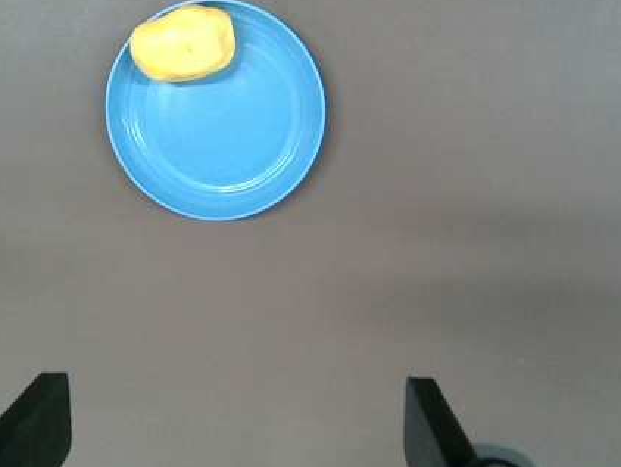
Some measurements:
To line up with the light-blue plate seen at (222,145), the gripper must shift left.
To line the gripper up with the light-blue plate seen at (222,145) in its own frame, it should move 39 millimeters to the left and 49 millimeters up.
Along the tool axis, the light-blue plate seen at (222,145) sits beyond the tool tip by 380 millimeters.
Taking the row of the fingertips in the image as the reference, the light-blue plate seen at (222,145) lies above it.
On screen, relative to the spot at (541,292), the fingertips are lower.
